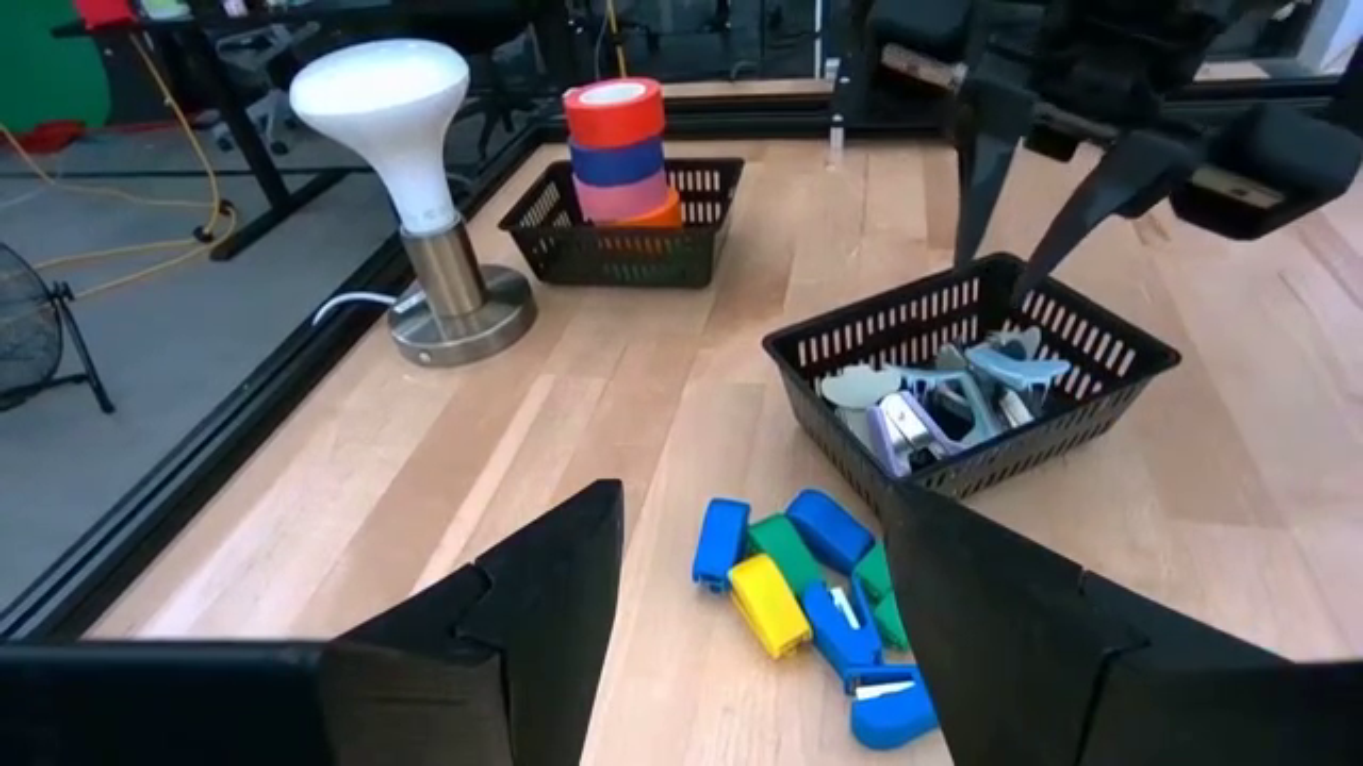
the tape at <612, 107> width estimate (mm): 60
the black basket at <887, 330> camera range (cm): 36.7
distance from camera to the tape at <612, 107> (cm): 42.0
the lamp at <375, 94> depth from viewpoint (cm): 35.4
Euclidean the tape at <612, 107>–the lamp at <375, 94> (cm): 13.4
